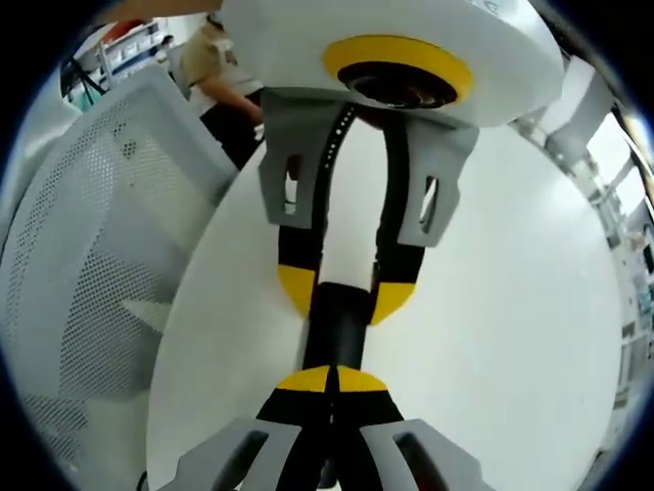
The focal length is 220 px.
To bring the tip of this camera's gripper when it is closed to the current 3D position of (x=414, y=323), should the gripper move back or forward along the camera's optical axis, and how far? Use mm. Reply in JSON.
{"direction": "forward", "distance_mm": 26}

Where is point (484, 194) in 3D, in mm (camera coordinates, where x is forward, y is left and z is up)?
(218, -201, 85)

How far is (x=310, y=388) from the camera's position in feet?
0.260

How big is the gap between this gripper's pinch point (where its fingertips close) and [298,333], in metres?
0.038

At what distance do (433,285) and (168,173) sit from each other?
0.889 feet

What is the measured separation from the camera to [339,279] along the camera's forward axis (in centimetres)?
16.3

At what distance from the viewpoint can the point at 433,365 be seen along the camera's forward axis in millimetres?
140

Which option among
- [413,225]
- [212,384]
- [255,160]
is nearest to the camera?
[413,225]

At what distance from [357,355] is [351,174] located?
16.8 centimetres

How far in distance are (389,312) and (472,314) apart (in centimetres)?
9.6

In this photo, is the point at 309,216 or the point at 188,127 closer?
the point at 309,216

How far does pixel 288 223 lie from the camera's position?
0.329 ft

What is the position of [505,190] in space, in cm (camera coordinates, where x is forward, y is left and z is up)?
(22.9, -26.0, 10.3)

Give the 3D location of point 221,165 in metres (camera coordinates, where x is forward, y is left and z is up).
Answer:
(0.198, 0.117, 0.103)

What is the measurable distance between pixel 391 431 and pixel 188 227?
25.6 cm

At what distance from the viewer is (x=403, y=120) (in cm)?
6.7

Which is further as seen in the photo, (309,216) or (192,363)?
(192,363)

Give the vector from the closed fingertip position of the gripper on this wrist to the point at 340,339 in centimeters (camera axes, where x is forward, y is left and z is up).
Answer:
(0.4, 0.4, 0.5)

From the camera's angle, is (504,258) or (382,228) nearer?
(382,228)

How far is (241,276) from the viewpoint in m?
0.159

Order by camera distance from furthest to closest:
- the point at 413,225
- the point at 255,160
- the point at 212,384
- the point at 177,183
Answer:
the point at 255,160, the point at 177,183, the point at 212,384, the point at 413,225

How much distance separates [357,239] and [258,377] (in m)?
0.133

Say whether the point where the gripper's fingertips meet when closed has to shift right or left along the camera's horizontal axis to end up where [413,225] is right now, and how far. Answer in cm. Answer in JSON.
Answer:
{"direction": "right", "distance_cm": 2.7}

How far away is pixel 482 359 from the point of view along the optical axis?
142 millimetres

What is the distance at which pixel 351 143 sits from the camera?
22.9 centimetres

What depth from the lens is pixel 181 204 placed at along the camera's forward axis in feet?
0.621

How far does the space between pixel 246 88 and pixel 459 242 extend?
3.410ft
